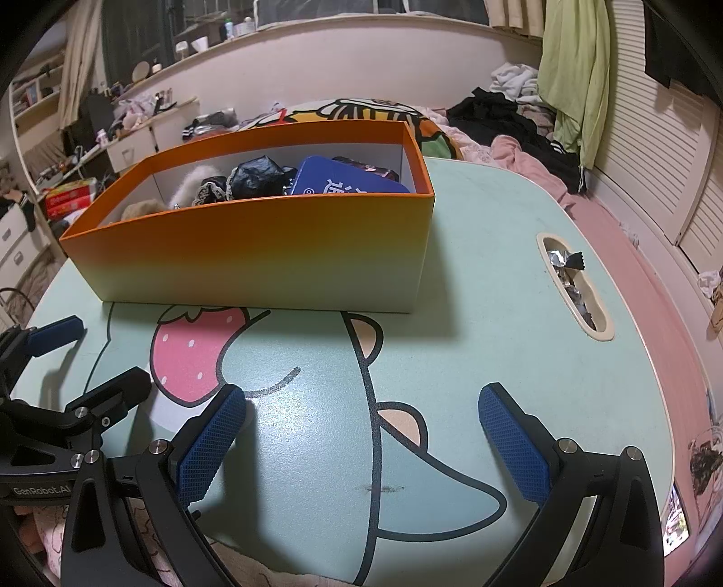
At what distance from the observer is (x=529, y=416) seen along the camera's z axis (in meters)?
0.08

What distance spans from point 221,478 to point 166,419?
0.144 ft

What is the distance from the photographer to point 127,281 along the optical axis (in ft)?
0.45

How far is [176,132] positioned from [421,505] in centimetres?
184.1

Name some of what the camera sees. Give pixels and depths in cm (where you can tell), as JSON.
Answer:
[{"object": "box", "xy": [270, 253], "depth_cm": 12.1}, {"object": "blue tin", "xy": [347, 181], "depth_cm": 14.7}, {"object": "pink bed", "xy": [632, 253]}]

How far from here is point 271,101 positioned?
1162 mm

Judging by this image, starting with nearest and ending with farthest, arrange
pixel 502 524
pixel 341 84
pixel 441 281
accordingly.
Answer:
pixel 502 524 → pixel 441 281 → pixel 341 84

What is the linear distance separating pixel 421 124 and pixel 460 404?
376mm

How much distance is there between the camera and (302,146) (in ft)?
0.65

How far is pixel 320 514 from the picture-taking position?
3.33 inches

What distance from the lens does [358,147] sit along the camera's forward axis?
200mm

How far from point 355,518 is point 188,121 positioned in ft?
6.17

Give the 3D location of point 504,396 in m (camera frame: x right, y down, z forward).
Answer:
(0.055, 0.034, 0.091)

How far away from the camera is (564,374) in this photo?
11.8 centimetres

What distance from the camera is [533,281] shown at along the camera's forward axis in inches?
6.43

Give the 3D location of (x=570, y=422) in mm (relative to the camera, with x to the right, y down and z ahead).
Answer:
(104, 58, 100)

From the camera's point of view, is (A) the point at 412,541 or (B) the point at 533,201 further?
(B) the point at 533,201

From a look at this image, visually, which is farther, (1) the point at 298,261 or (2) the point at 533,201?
(2) the point at 533,201
